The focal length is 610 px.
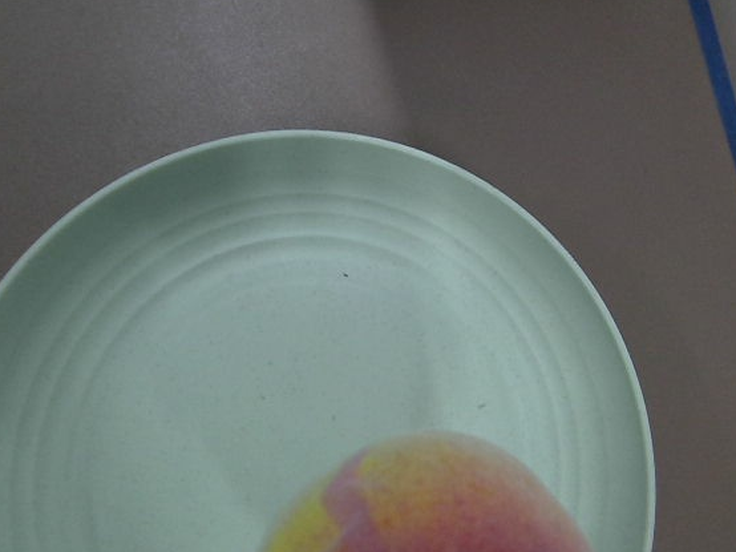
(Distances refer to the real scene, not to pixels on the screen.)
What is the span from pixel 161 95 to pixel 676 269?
219 millimetres

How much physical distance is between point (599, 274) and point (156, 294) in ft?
0.564

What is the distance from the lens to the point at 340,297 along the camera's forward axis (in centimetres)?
22.6

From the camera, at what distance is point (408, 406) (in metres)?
0.224

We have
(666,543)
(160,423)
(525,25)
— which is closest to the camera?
(160,423)

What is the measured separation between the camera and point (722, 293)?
25.7 centimetres

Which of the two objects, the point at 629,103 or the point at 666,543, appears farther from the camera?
the point at 629,103

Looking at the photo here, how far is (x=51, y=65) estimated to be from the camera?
0.229 metres

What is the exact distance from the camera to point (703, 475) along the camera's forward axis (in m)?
0.244

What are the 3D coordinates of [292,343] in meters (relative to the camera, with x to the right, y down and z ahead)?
(-0.027, 0.024, 0.221)

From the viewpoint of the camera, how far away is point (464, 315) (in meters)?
0.229

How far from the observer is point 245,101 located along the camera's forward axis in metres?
0.238

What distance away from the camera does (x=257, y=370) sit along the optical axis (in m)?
0.217

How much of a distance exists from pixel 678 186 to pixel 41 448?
0.263 m

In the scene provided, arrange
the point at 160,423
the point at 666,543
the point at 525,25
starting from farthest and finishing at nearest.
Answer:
the point at 525,25 > the point at 666,543 > the point at 160,423

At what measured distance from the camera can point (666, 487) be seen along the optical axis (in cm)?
24.1

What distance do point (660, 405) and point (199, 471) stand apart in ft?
0.589

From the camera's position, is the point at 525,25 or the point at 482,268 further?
the point at 525,25

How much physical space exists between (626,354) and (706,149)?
0.113 meters

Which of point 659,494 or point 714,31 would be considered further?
point 714,31

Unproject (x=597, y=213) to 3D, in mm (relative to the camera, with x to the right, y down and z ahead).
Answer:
(95, -26, 254)

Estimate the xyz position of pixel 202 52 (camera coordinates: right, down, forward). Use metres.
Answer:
(-0.064, -0.087, 0.239)

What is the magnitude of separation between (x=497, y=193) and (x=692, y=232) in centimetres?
10.0
